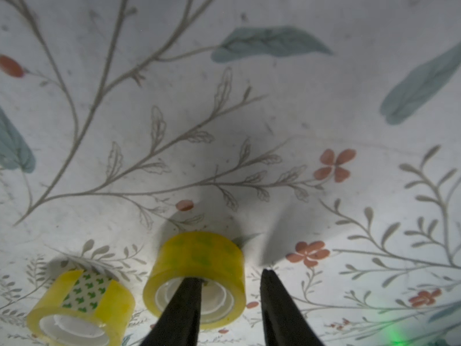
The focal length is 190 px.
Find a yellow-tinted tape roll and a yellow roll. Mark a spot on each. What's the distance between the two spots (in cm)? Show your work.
Yellow-tinted tape roll: at (196, 254), depth: about 8.5 cm
Yellow roll: at (83, 311), depth: about 9.7 cm
Difference across the image: about 6.7 cm
Depth difference = 9.7 - 8.5 = 1.2 cm
Total distance = sqrt(difference across the image^2 + depth difference^2) = sqrt(6.7^2 + 1.2^2) = 6.8 cm
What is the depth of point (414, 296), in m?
0.112
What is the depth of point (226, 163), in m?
0.077
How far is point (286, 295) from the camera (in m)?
0.074
